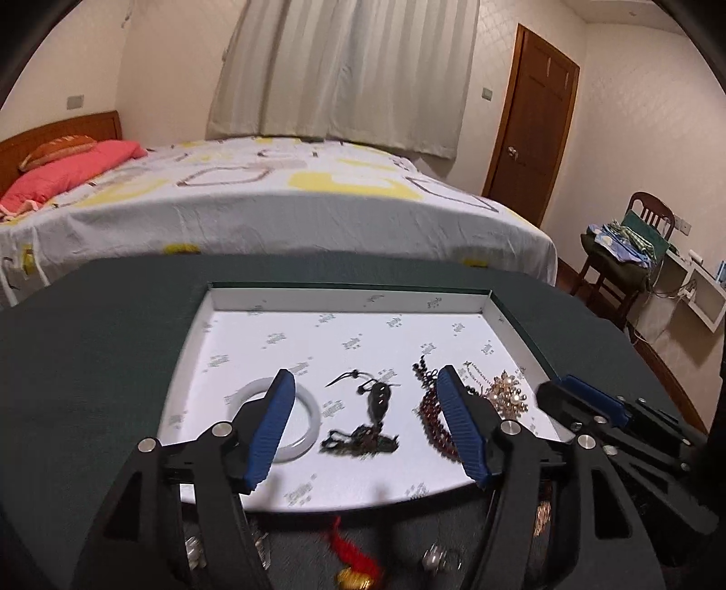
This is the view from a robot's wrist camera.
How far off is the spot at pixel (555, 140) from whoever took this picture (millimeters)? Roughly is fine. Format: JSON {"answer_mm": 1708}
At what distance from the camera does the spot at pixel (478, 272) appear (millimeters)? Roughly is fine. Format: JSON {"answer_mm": 489}
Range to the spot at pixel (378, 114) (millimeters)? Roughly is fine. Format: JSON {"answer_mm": 1443}
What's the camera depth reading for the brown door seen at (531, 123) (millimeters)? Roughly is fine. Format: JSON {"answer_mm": 1602}
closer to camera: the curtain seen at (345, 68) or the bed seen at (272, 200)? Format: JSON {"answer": "bed"}
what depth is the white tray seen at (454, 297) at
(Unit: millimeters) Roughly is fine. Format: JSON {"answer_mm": 317}
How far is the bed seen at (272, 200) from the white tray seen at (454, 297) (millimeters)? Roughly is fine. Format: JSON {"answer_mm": 323}
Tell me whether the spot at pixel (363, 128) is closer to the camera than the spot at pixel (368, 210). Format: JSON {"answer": false}
